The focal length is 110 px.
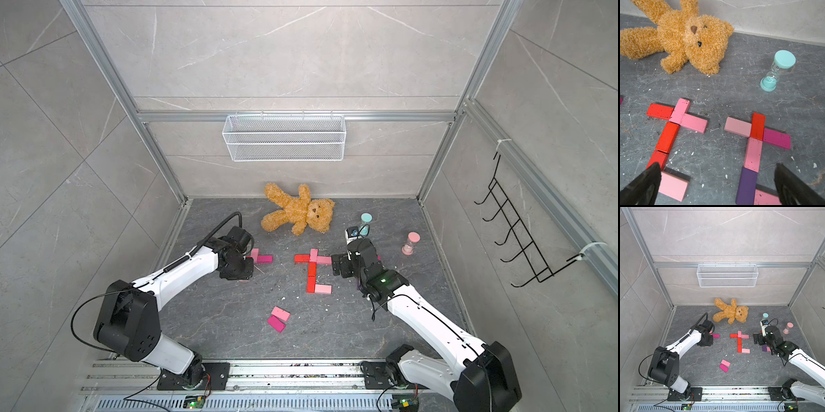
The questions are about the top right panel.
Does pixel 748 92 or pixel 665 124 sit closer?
pixel 665 124

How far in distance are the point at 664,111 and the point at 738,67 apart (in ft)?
0.797

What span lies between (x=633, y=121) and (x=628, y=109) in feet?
0.118

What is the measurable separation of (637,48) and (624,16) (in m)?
0.277

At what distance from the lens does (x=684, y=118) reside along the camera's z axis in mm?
273

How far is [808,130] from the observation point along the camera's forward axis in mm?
289

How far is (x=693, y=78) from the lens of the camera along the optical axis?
0.339m

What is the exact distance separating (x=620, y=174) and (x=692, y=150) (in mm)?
151

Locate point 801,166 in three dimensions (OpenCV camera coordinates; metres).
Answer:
(0.172, 0.130, 0.254)

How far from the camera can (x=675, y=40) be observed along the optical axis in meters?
0.317

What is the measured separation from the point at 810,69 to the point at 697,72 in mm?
359

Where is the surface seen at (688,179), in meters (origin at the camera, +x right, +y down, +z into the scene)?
(-0.071, 0.148, 0.234)

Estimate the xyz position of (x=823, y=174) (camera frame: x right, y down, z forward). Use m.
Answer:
(0.214, 0.142, 0.250)

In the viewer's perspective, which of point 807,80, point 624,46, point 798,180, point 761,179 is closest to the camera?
point 798,180

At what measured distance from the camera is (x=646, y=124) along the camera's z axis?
277mm

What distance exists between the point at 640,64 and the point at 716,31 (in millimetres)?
255

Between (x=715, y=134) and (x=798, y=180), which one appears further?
(x=715, y=134)

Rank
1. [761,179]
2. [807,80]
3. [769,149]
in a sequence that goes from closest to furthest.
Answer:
[761,179] → [769,149] → [807,80]

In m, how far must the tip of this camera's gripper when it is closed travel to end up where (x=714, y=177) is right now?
0.172

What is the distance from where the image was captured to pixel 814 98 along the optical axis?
1.076 feet

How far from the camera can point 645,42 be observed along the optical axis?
0.318 metres

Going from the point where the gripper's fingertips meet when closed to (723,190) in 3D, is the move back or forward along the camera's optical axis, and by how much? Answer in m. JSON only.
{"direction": "forward", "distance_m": 0.135}

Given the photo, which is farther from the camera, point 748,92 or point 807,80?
point 807,80

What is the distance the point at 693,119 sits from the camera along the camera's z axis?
0.274m

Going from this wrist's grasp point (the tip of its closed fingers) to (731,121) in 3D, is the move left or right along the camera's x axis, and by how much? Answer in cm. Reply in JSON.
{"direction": "right", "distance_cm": 2.2}

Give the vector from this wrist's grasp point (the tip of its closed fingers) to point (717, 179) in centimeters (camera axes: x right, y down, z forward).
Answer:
(-0.9, 9.7, 14.2)

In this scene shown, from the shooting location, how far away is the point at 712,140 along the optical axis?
10.58 inches
